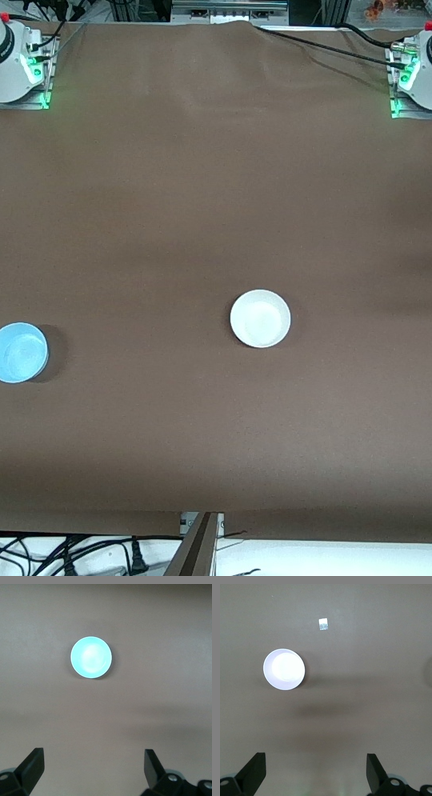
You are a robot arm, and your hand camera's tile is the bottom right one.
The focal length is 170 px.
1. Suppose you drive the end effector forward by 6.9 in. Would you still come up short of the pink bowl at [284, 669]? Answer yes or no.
Yes
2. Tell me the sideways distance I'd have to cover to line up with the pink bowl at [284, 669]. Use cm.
left: 12.5
